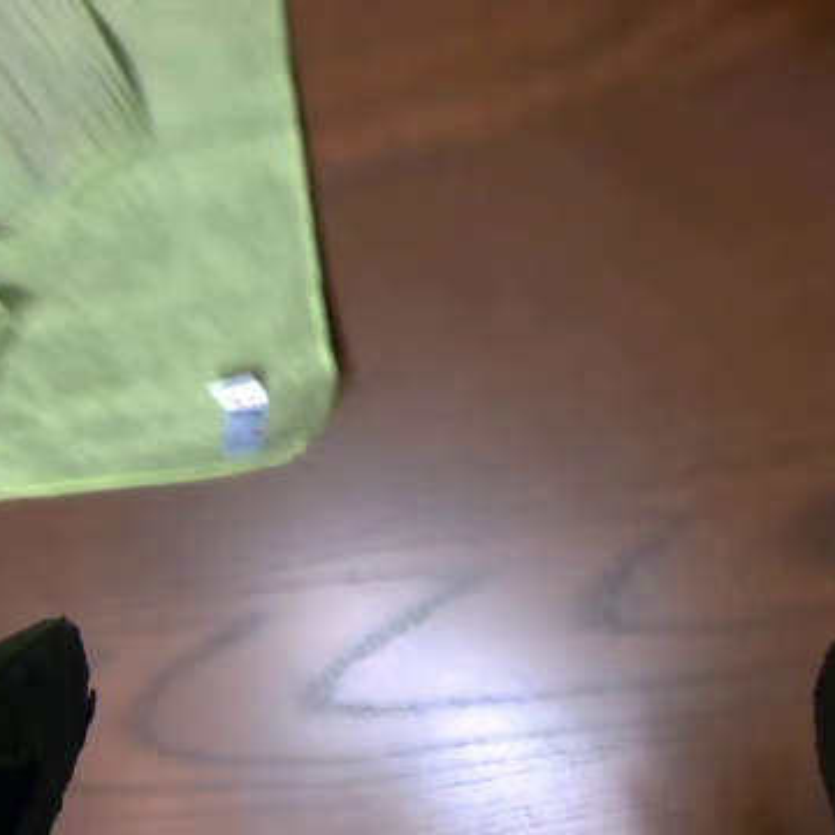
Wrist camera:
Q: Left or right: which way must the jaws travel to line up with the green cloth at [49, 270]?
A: Left
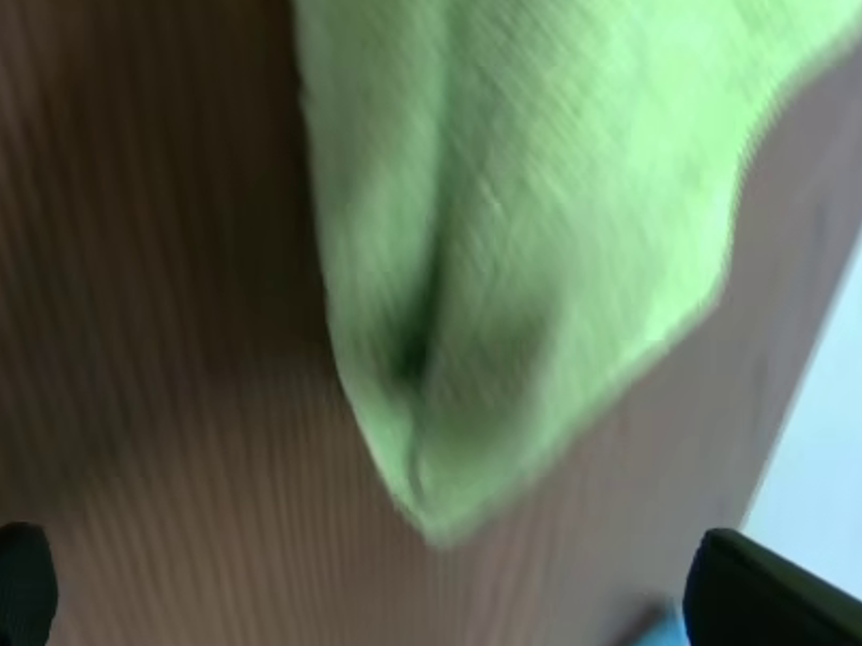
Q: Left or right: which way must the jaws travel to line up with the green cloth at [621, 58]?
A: Right
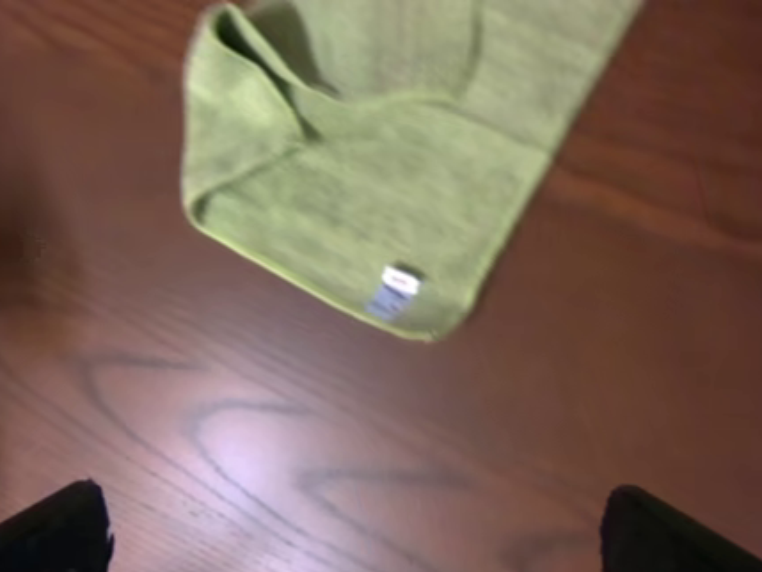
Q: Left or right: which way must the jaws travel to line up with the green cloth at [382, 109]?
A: Right
